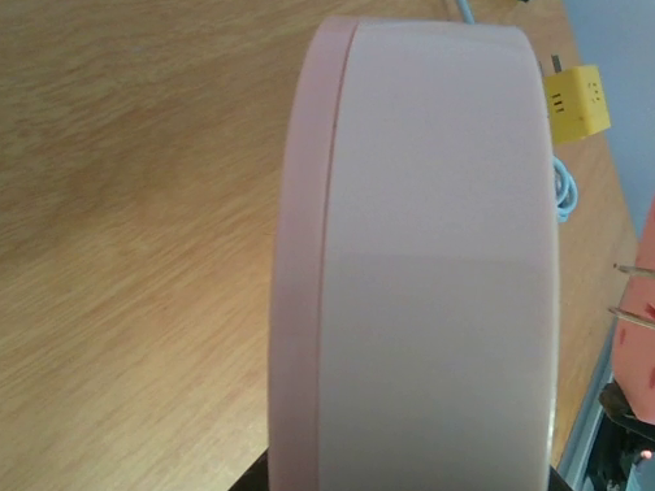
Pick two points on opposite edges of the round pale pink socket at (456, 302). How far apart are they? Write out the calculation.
Real size ≈ 3.3 cm
Opposite edges: (270, 302), (558, 302)
Apparent size = 558 - 270 = 288 px
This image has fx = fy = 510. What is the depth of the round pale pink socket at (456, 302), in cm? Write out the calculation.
Depth = focal length * real size / apparent size = 510 * 3.3 / 288 = 5.8 cm
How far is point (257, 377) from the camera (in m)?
0.23
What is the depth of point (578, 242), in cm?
53.1
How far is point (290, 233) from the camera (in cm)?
5.9
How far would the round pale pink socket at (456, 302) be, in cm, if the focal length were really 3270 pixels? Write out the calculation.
Depth = focal length * real size / apparent size = 3270 * 3.3 / 288 = 37.5 cm
